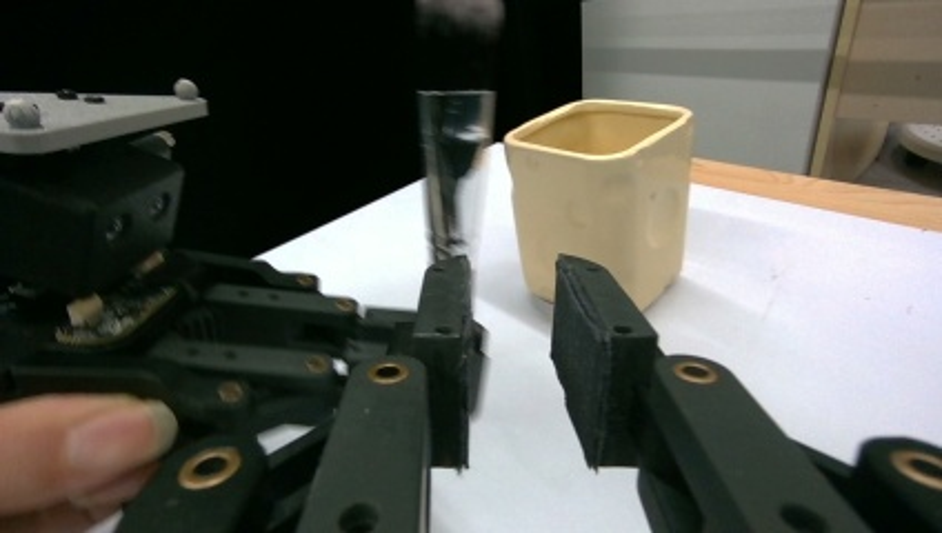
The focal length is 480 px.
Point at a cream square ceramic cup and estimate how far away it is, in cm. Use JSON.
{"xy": [589, 138], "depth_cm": 30.8}
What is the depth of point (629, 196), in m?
0.234
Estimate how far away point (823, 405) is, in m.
0.219
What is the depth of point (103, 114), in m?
0.127
